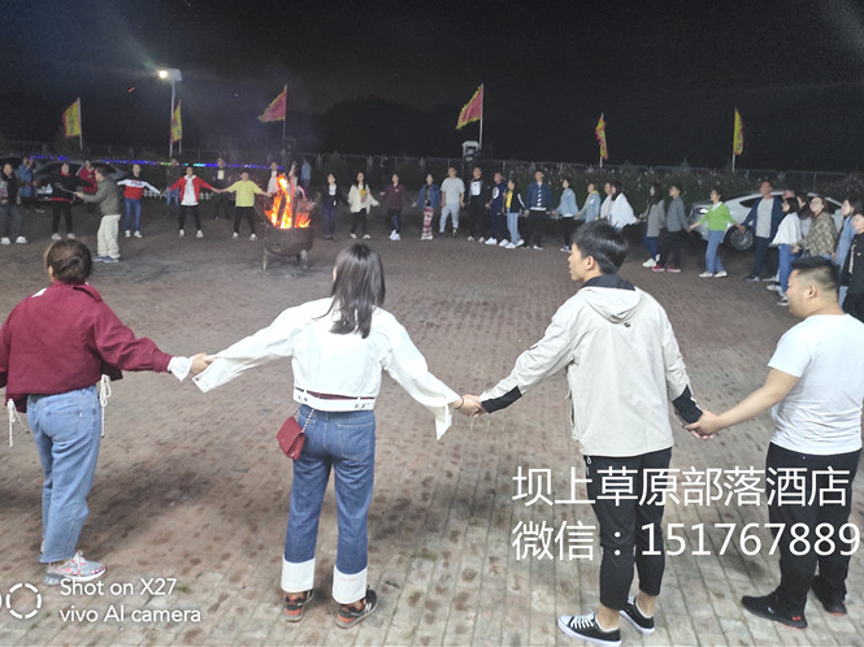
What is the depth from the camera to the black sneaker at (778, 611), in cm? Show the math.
Edges: (740, 599), (806, 621)
Real size across the view ≈ 31.8 cm
Apparent size = √((806 − 740)² + (621 − 599)²) = 70 px
Focal length ≈ 690 px
Depth = focal length × real size ÷ apparent size = 690 × 31.8 ÷ 70 = 313.5 cm
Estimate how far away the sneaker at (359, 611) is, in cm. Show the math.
Edges: (336, 621), (377, 597)
Real size across the view ≈ 21.0 cm
Apparent size = √((377 − 336)² + (621 − 597)²) = 48 px
Depth = focal length × real size ÷ apparent size = 690 × 21.0 ÷ 48 = 301.9 cm
